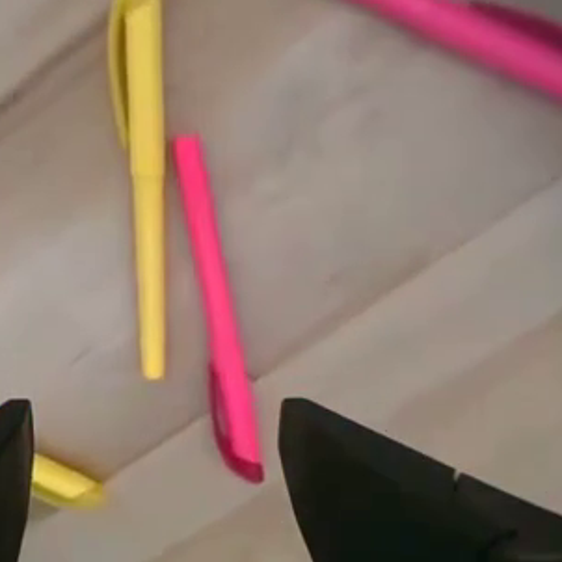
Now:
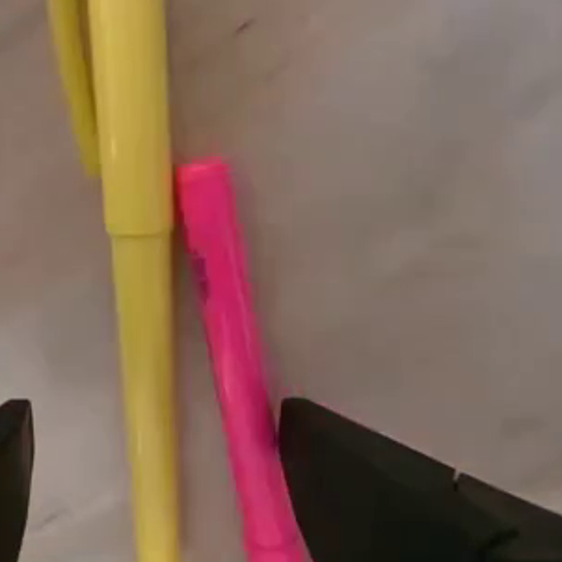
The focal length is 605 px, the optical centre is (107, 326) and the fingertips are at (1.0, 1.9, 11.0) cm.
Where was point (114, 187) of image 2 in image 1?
[137, 151]
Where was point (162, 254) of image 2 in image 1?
[159, 186]
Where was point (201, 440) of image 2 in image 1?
[180, 287]
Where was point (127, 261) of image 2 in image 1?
[142, 190]
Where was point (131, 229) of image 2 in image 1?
[146, 173]
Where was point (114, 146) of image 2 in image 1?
[137, 130]
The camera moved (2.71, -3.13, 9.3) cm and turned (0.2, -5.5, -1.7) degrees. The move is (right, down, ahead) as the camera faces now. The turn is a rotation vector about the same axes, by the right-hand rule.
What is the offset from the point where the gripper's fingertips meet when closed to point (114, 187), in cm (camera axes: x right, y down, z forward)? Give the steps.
In image 1: (137, 151)
Lens distortion: small
With the camera's turn undone = (137, 151) rotated by (-0.2, 5.5, 1.7) degrees = (201, 153)
Shift in x = 201 - 114 = 87 px
Pixels from centre = 201 - 107 = 94 px
Depth = (focal length * move right - pixels from centre * move ahead) / shift = (605 * 2.71 - 94 * 9.3) / 87 = (1639.55 - 874.2) / 87 = 765.35 / 87 = 8.8 cm
Right of the camera = (x - centre x) * depth / focal length = (114 - 107) * 8.8 / 605 = 0.1 cm
Down from the camera = (y - centre y) * depth / focal length = (187 - 326) * 8.8 / 605 = -2.0 cm
Offset = (right, down, depth) - fingertips = (0.1, -2.0, 8.8) - (1.0, 1.9, 11.0) = (-0.9, -3.9, -2.2) cm
Between the fingers? no
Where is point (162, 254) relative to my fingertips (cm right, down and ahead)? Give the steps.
In image 1: (159, 186)
Lens distortion: small
With the camera's turn undone = (159, 186) rotated by (-0.2, 5.5, 1.7) degrees = (222, 189)
Shift in y = 189 - 254 = -65 px
Pixels from centre = 189 - 326 = -137 px
Depth = (focal length * move down - pixels from centre * move ahead) / shift = (605 * (-3.13) - (-137) * 9.3) / (-65) = (-1893.65 - (-1274.1)) / (-65) = -619.55 / (-65) = 9.5 cm
Right of the camera = (x - centre x) * depth / focal length = (162 - 107) * 9.5 / 605 = 0.9 cm
Down from the camera = (y - centre y) * depth / focal length = (254 - 326) * 9.5 / 605 = -1.1 cm
Offset = (right, down, depth) - fingertips = (0.9, -1.1, 9.5) - (1.0, 1.9, 11.0) = (-0.1, -3.0, -1.5) cm
Between the fingers? no
